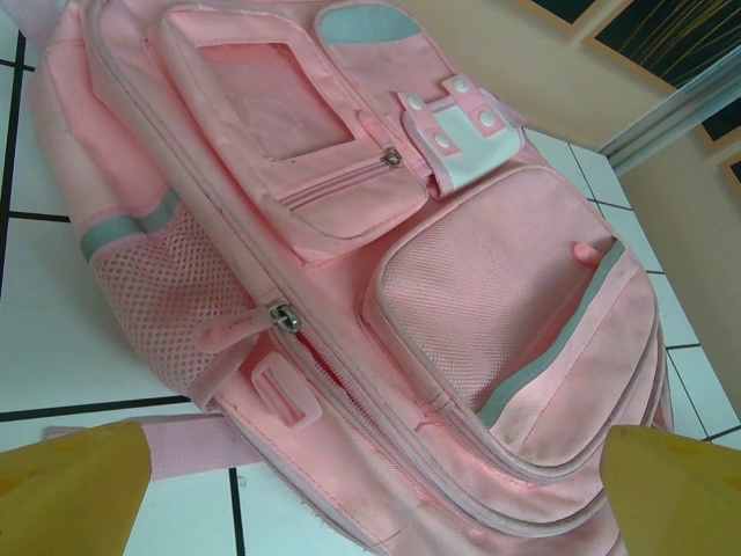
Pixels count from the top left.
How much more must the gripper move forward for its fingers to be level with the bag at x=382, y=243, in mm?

155 millimeters.

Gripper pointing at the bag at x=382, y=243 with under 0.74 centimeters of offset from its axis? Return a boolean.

False

